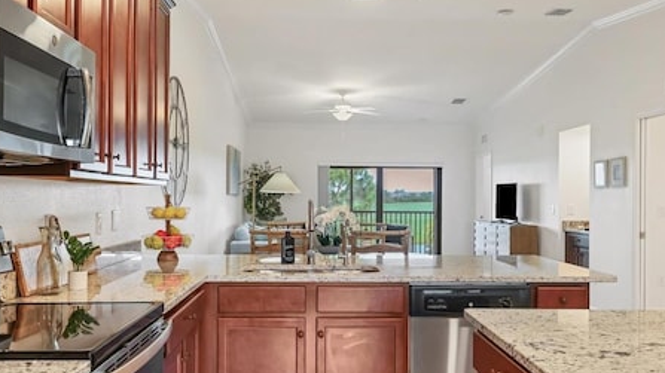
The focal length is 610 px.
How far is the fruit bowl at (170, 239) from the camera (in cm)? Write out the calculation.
Endpoints: (143, 239), (191, 239)
Real size ≈ 24.2 cm
Size in the image = 191 - 143 = 48 px
Depth = focal length * real size / size in the image = 610 * 24.2 / 48 = 307.5 cm
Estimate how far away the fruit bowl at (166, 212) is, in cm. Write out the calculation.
Endpoints: (148, 212), (188, 212)
Real size ≈ 21.2 cm
Size in the image = 188 - 148 = 40 px
Depth = focal length * real size / size in the image = 610 * 21.2 / 40 = 323.3 cm
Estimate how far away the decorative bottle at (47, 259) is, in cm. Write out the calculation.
Endpoints: (46, 225), (48, 293)
Real size ≈ 25.1 cm
Size in the image = sqrt((48 - 46)^2 + (293 - 225)^2) = 68 px
Depth = focal length * real size / size in the image = 610 * 25.1 / 68 = 225.2 cm
